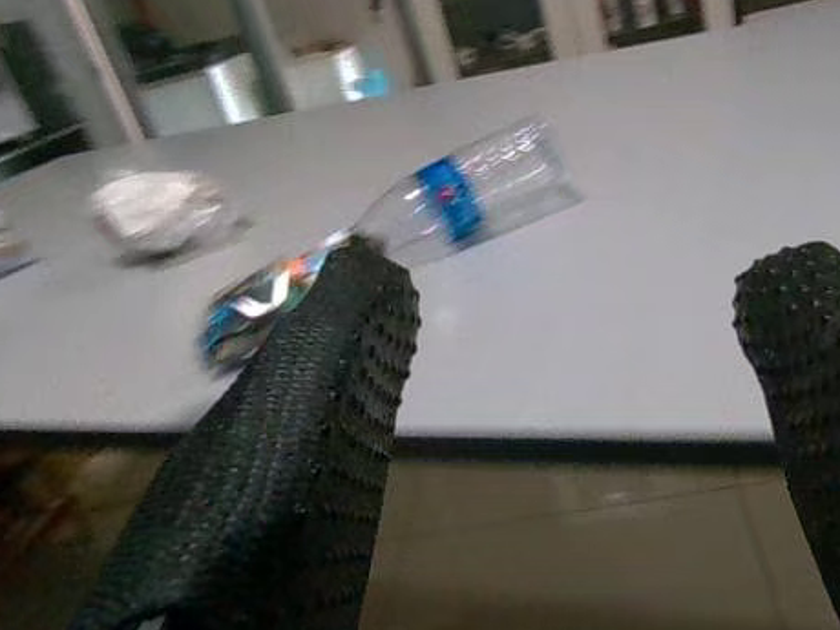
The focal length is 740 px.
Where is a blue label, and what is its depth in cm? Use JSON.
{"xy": [446, 187], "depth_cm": 41.4}
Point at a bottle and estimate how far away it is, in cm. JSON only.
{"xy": [503, 181], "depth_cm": 43.2}
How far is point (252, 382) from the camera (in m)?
0.068
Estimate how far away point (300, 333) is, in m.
0.076
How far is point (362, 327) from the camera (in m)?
0.080
